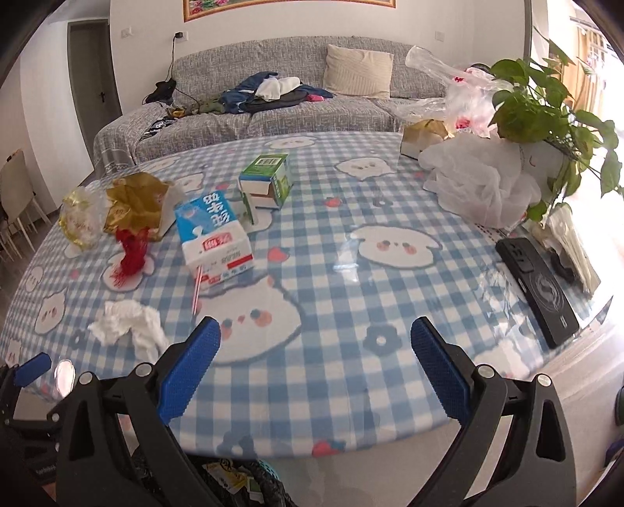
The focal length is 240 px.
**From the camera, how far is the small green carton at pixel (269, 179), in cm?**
Depth: 28.2 cm.

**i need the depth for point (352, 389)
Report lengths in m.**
Estimated at 0.159 m.

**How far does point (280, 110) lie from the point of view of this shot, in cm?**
The camera is 94.8 cm from point (280, 110).

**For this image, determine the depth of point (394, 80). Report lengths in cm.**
Point (394, 80) sits about 126.8 cm away.

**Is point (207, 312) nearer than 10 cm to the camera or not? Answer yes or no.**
No.

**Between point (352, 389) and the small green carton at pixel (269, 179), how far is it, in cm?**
I'd say 24.4 cm.

